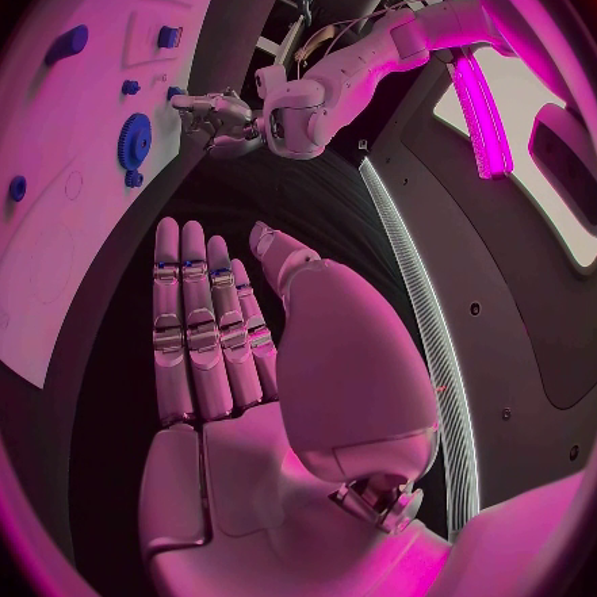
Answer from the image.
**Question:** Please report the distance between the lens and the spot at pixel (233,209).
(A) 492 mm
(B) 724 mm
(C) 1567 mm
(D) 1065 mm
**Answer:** B

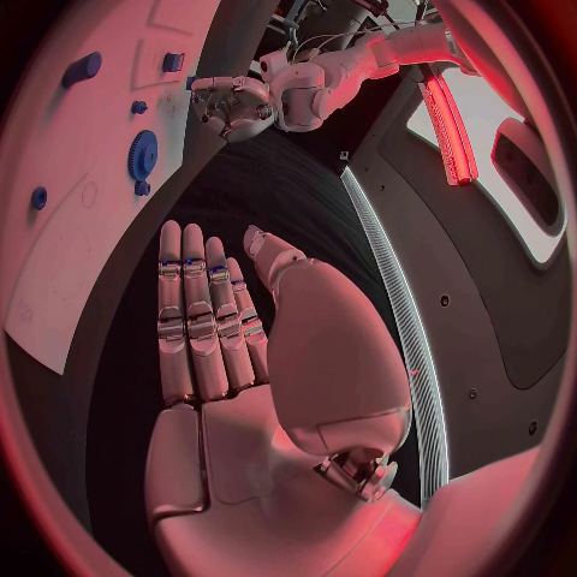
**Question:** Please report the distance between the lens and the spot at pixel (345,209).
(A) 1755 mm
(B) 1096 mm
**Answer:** A

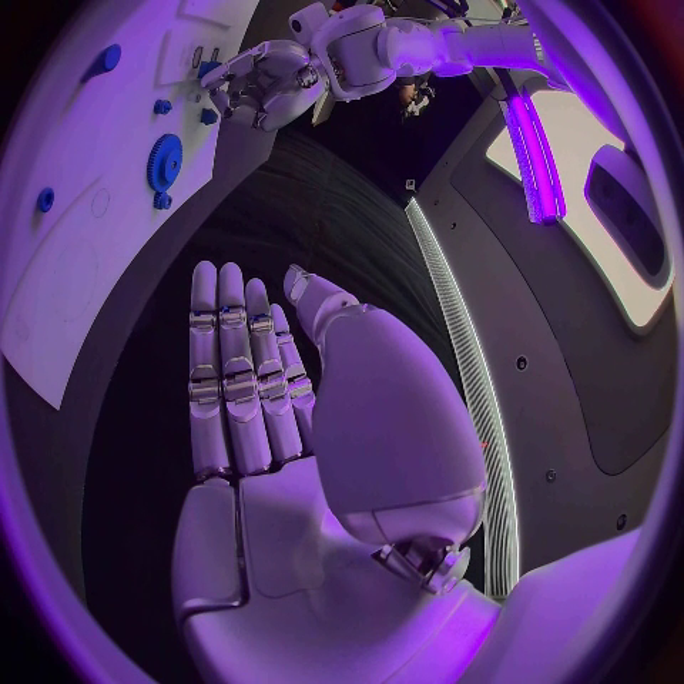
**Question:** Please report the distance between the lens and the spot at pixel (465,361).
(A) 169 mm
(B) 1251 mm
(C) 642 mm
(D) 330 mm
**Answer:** B

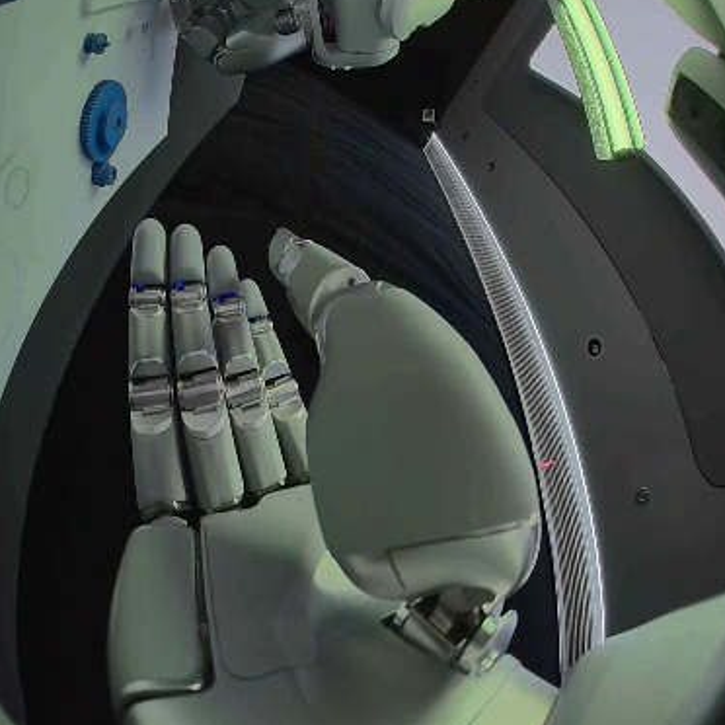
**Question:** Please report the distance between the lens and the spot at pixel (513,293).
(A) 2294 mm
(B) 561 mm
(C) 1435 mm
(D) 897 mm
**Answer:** C

